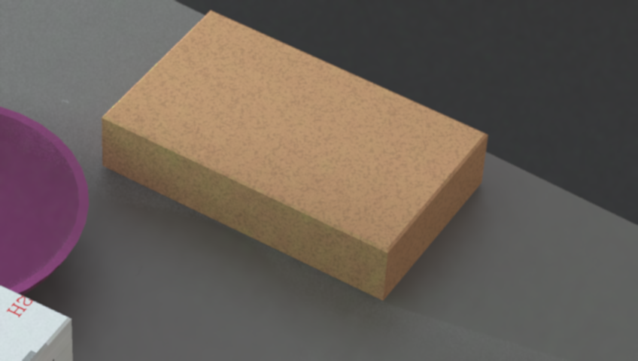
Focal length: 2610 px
Input: depth of the box at (295, 153)
Output: 81.5 cm
Input: Tell me the distance from the viewpoint to pixel (156, 90).
Output: 83.2 cm
Input: Report the depth value at pixel (229, 54).
Output: 84.6 cm
